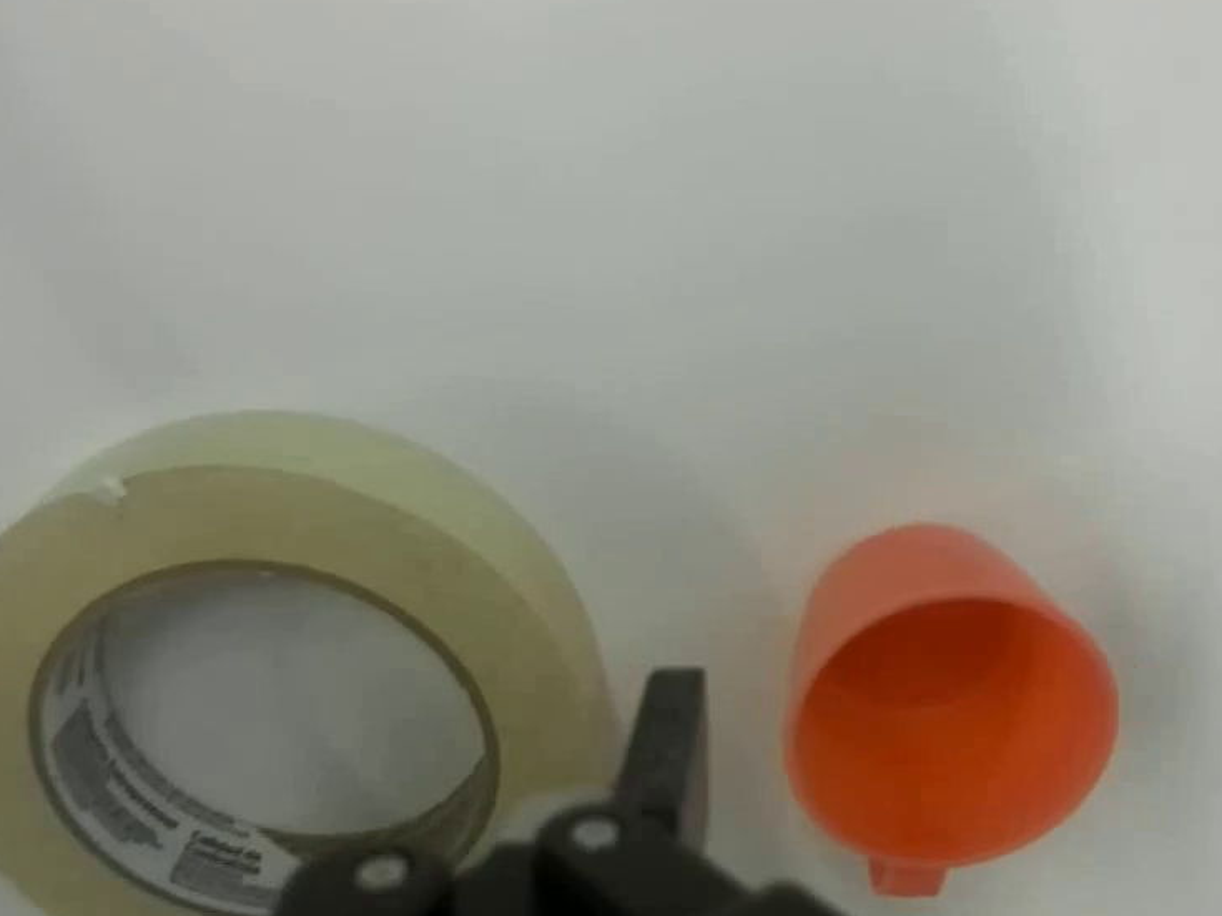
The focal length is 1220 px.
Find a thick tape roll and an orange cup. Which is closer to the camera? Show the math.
Thick tape roll: pixel (311, 496), depth: about 20.2 cm
Orange cup: pixel (955, 700), depth: about 25.7 cm
Compare the depths: 20.2 < 25.7
Closer to the camera: thick tape roll
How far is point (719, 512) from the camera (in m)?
0.237
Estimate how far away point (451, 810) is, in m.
0.252
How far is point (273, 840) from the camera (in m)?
0.255
